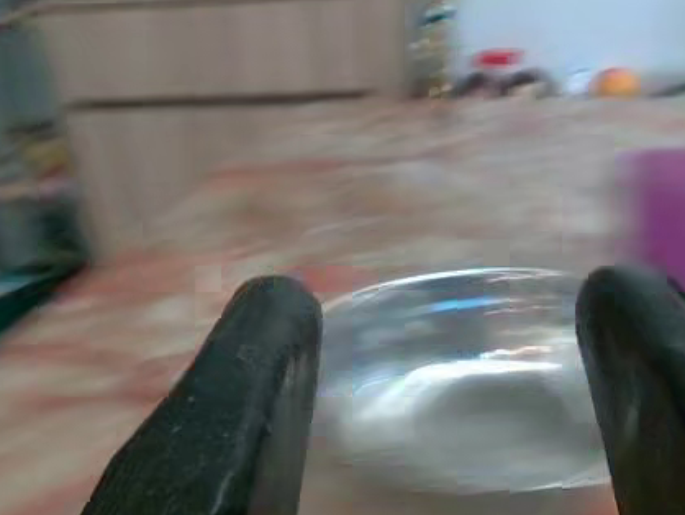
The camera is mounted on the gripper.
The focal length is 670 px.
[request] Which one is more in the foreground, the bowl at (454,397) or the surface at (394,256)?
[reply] bowl at (454,397)
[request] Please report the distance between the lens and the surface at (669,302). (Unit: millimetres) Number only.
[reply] 82
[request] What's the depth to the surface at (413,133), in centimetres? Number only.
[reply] 80
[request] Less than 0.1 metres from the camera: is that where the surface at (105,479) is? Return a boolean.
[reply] true
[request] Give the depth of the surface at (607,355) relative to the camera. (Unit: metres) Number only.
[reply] 0.09
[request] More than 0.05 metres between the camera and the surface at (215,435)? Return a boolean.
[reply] true
